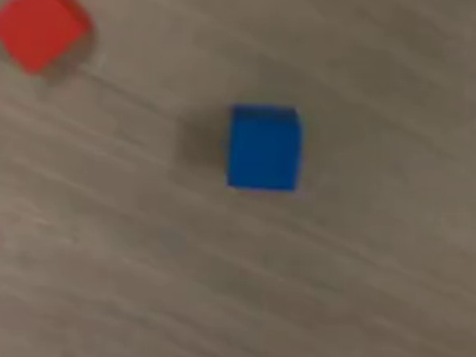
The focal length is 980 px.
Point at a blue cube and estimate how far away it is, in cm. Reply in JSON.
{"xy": [263, 131], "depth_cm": 34.9}
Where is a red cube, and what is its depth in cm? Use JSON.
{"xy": [41, 21], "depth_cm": 34.1}
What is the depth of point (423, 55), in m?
0.373
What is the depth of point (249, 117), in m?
0.356
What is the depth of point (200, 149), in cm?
37.8
